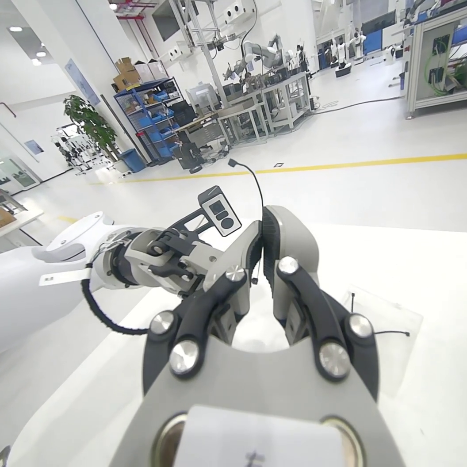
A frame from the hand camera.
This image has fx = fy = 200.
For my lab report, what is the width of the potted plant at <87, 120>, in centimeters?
around 51.7 centimeters

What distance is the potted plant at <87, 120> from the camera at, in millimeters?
around 4195 millimeters

